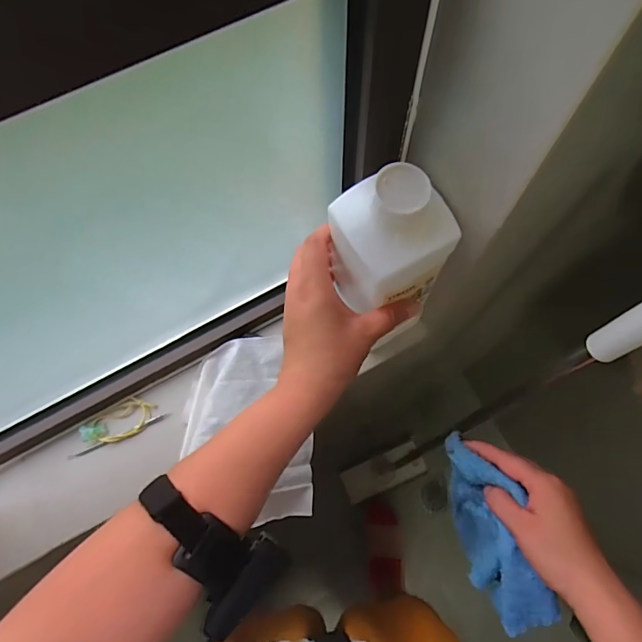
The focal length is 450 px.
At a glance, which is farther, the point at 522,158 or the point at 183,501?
the point at 183,501

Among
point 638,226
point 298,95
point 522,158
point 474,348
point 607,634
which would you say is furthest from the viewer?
point 474,348

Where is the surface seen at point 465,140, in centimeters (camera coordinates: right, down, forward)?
(9.2, -11.5, 28.6)

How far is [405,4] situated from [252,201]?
0.951 ft

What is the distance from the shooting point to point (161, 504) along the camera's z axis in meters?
0.288

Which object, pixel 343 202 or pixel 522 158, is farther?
pixel 343 202

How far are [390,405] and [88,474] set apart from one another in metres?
0.960

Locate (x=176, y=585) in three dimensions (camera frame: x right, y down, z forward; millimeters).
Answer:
(-89, 164, 277)

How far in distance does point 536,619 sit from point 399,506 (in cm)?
93.6

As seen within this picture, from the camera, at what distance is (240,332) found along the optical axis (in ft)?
1.672

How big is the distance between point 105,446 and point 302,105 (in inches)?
16.25

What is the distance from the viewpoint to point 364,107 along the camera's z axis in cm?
30.6

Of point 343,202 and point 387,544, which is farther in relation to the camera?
point 387,544

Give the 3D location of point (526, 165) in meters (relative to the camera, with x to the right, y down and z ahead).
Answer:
(0.114, -0.087, 0.249)

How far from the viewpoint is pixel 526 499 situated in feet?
1.315

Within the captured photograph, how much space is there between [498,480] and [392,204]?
0.925ft

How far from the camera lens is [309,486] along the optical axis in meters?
0.480

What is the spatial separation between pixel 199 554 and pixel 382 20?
0.340 m

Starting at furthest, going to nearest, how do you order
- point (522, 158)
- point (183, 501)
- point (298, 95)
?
point (298, 95), point (183, 501), point (522, 158)

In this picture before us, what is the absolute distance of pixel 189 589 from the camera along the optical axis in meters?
0.283

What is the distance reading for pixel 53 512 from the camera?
464 millimetres

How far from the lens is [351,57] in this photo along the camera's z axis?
0.279 metres

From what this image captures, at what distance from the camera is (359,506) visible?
1.288m
